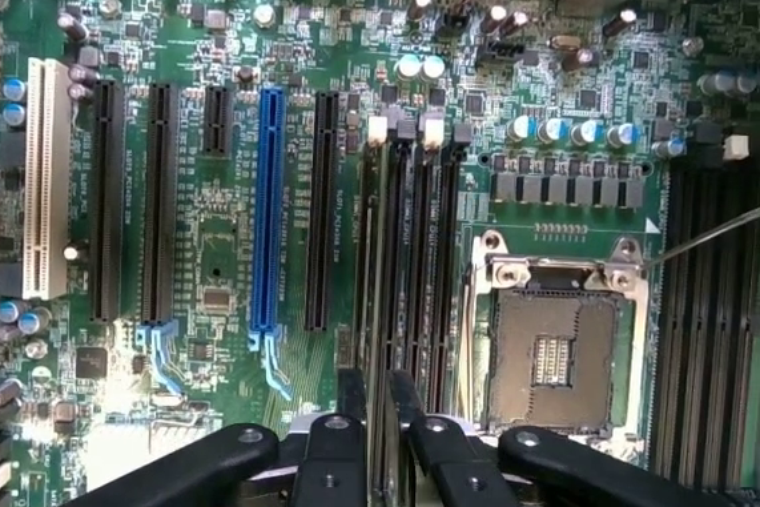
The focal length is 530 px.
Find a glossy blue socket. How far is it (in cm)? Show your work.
Location: (265, 212)
Endpoints: (264, 334), (272, 87)
Size in the image = √((272 - 264)² + (334 - 87)²) = 247 px
Actual size ≈ 9.1 cm
Distance = focal length × actual size / size in the image = 530 × 9.1 / 247 = 19.5 cm
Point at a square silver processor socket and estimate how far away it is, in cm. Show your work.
Location: (553, 359)
Endpoints: (496, 356), (610, 364)
Size in the image = √((610 - 496)² + (364 - 356)²) = 114 px
Actual size ≈ 4.8 cm
Distance = focal length × actual size / size in the image = 530 × 4.8 / 114 = 22.3 cm
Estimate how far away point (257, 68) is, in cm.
19.9
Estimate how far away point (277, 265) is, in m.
0.202
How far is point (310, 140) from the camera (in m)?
0.202
